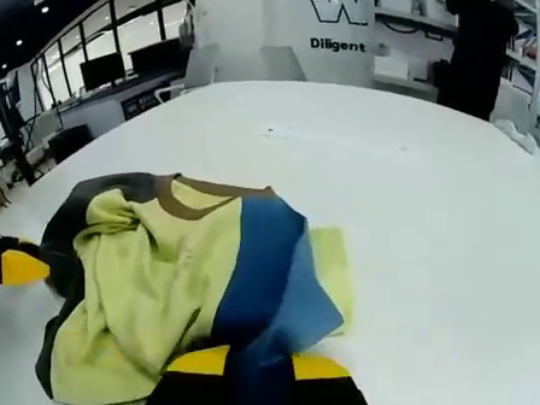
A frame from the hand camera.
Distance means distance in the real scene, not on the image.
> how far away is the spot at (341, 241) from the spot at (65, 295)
Roughly 255mm
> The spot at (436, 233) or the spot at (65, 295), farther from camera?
The spot at (436, 233)
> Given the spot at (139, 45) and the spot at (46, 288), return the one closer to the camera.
The spot at (46, 288)
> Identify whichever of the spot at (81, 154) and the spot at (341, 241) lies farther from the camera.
The spot at (81, 154)
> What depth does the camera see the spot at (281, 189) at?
Roughly 280mm
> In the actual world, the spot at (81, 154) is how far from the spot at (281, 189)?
Roughly 509mm
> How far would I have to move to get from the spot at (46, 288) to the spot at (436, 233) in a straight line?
Roughly 398mm
